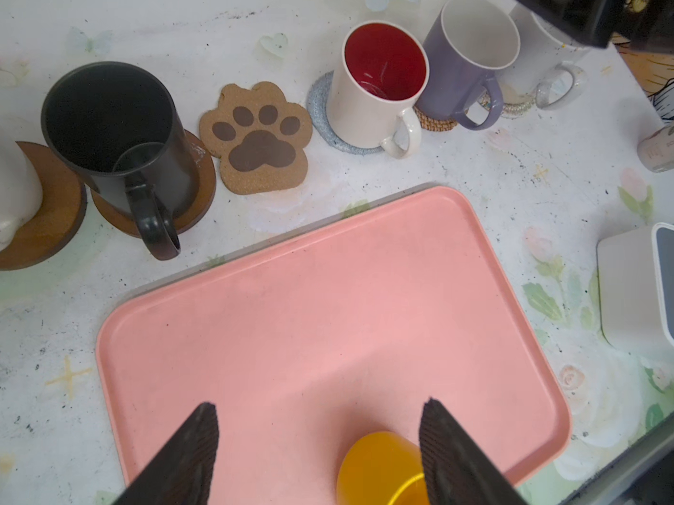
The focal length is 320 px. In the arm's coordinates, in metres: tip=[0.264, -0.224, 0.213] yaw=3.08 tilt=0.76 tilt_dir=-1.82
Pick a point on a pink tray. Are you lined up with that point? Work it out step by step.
Pink tray: at (321, 285)
Spot straight below the gripper: (283, 365)
Gap right in the picture: about 0.034 m
Gap up in the picture: about 0.067 m
Picture right, in the arm's axes = (cos(yaw), sin(yaw)) = (cos(3.08), sin(3.08)) = (-0.998, 0.062)
Picture up, in the arm's axes = (-sin(yaw), cos(yaw)) = (-0.062, -0.998)
Move = gap right * picture right + gap up * picture up = 0.034 * (-0.998, 0.062) + 0.067 * (-0.062, -0.998) = (-0.038, -0.065) m
Goal = tip + move = (0.264, -0.224) + (-0.038, -0.065) = (0.226, -0.289) m
Distance to move = sqrt((-0.038)^2 + (-0.065)^2) = 0.075 m
Lined up (within 0.02 m)? 0.075 >= 0.02, so no
